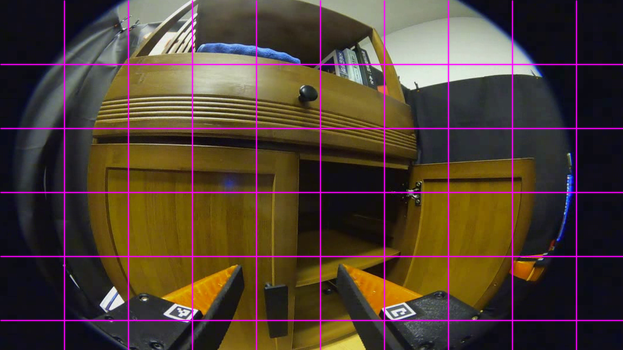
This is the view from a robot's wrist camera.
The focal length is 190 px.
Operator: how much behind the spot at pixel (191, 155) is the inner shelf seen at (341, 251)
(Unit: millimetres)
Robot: 206 millimeters
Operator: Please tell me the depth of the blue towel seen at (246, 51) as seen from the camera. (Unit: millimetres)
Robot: 218 millimeters
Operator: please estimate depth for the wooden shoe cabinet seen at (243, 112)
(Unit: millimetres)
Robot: 189 millimeters
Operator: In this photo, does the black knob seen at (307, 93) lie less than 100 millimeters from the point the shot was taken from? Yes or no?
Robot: no
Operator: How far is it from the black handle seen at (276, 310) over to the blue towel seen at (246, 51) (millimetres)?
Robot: 444 millimeters
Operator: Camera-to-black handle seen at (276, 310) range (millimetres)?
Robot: 203 millimeters
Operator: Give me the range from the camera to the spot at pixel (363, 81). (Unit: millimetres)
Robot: 439 millimeters
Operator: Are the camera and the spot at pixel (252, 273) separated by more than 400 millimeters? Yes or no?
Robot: no
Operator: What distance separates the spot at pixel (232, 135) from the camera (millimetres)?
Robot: 181 millimeters
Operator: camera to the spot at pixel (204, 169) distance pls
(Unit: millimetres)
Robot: 172 millimeters
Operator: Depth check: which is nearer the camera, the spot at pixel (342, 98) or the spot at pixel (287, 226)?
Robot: the spot at pixel (287, 226)
